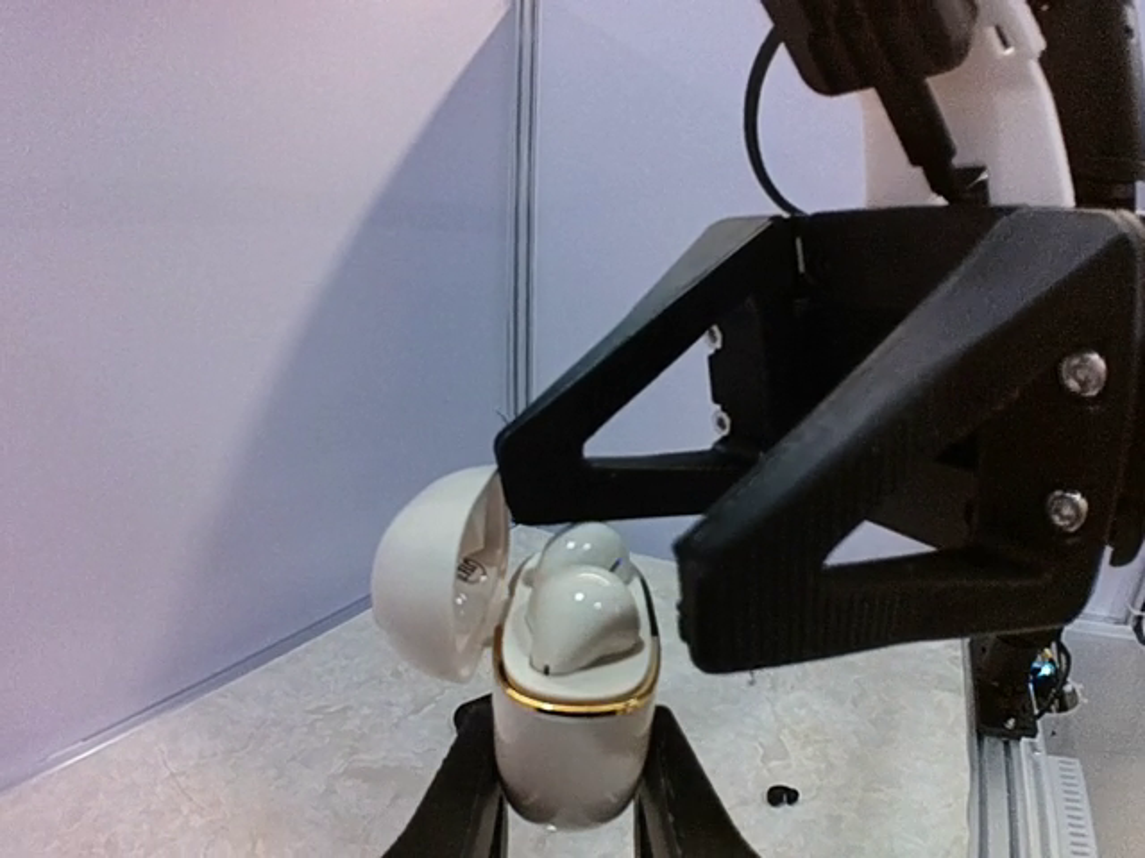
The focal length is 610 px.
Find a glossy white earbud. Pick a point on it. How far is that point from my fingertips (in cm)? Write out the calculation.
Where the fingertips would meet: at (569, 735), depth ≈ 9.3 cm
Glossy white earbud: at (582, 617), depth ≈ 7.2 cm
Forward = object depth − fingertip depth = 7.2 − 9.3 = -2.1 cm
Right of the fingertips ≈ 0.1 cm
Down from the fingertips ≈ -2.9 cm
Straight-line distance = √(forward² + right² + down²) = √((-2.1)² + 0.1² + (-2.9)²) = 3.6 cm
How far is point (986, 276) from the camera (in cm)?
6.2
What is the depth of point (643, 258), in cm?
88.3
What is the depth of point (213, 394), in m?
0.552
